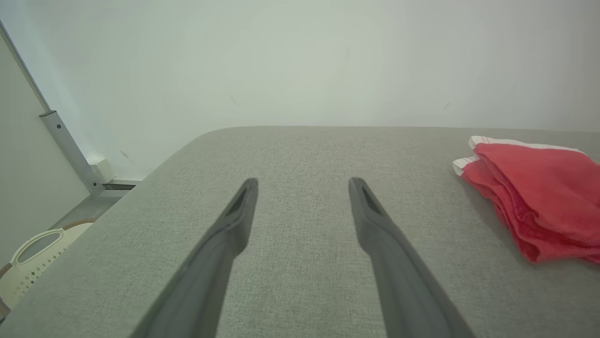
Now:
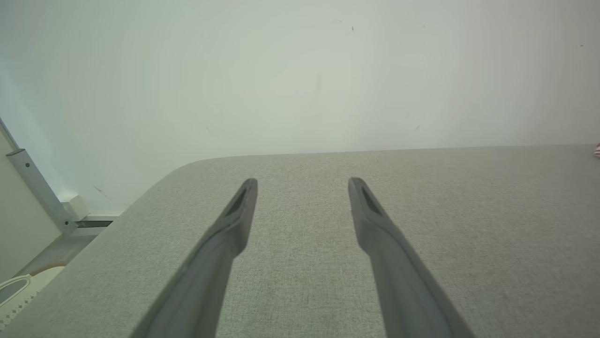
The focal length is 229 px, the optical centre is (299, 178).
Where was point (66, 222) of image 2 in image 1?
[94, 184]
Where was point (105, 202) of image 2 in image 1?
[130, 167]
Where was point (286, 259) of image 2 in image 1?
[304, 224]
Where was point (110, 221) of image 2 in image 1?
[133, 186]
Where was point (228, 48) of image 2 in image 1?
[256, 18]
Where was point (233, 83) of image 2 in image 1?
[258, 55]
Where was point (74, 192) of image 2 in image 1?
[101, 156]
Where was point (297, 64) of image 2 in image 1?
[324, 37]
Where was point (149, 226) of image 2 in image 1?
[175, 187]
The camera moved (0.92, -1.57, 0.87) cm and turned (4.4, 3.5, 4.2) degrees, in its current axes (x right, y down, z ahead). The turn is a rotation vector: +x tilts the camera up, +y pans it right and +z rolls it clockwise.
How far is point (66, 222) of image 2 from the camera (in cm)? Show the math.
In image 1: (94, 184)
Lens distortion: too large to triangulate
Depth: about 82.0 cm
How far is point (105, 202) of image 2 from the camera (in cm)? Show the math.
In image 1: (130, 167)
Lens distortion: too large to triangulate
Depth: about 82.8 cm
